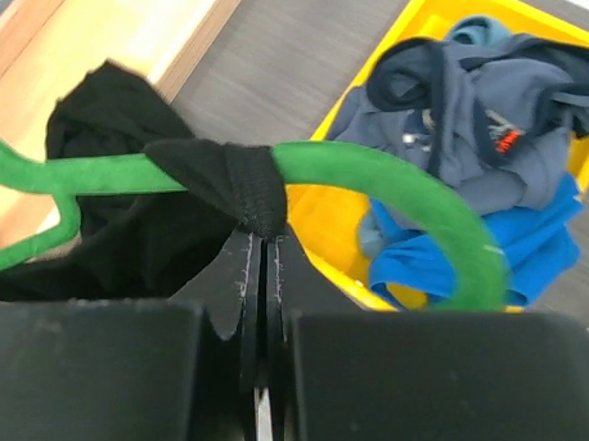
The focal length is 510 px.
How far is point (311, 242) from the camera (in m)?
0.532
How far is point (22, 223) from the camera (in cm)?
56.6
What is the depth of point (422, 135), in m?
0.453
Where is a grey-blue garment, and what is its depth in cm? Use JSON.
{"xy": [521, 71], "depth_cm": 44.3}
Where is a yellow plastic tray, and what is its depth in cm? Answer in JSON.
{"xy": [323, 215], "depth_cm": 54.2}
